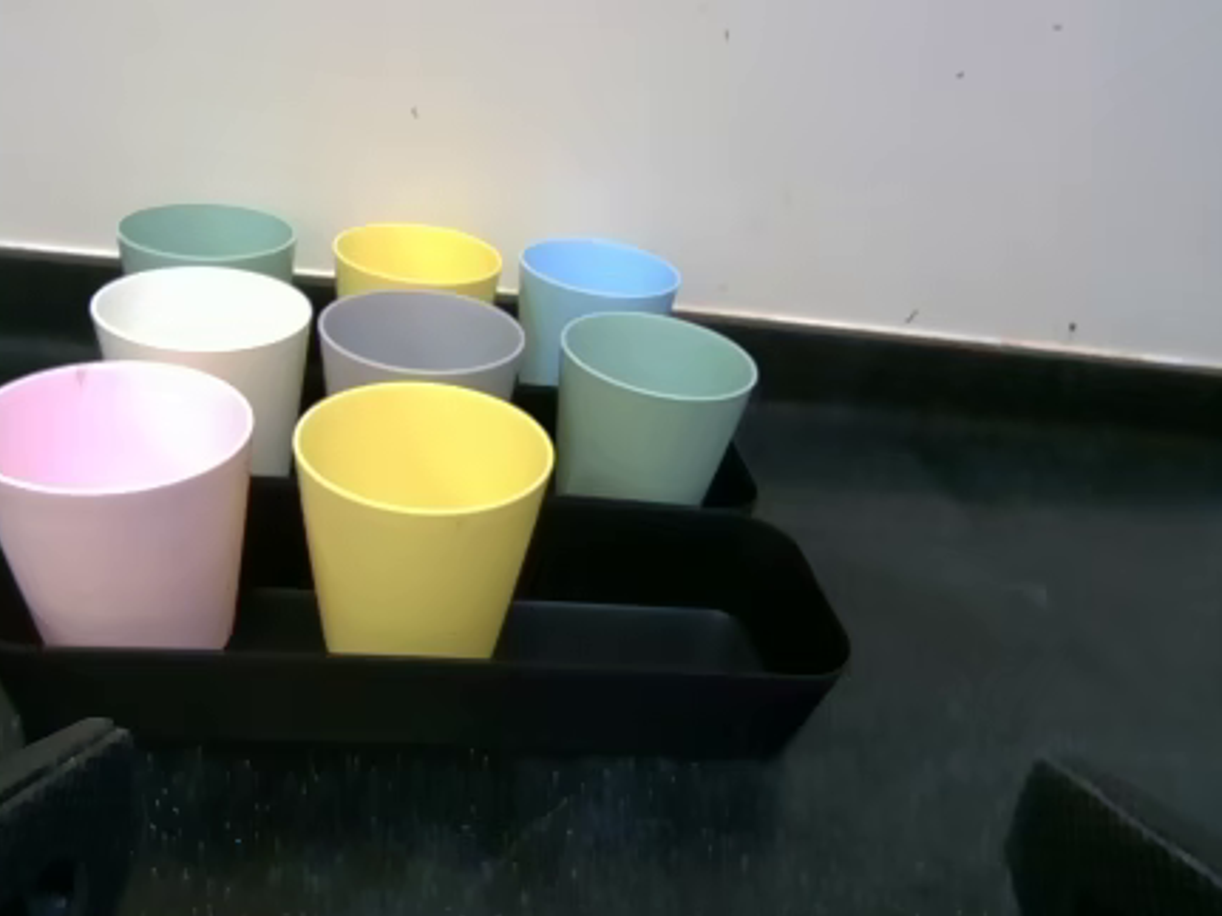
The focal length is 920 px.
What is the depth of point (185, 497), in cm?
24.9
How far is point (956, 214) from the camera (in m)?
0.492
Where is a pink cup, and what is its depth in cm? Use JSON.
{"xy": [111, 497], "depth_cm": 23.7}
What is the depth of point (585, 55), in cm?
44.1
